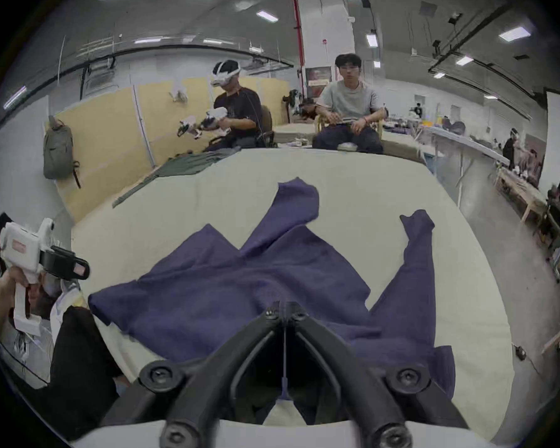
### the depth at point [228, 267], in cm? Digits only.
32.3

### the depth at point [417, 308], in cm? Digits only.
20.7

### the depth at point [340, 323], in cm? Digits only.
22.2

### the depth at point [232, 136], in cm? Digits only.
132.4

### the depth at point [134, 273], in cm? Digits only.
33.1

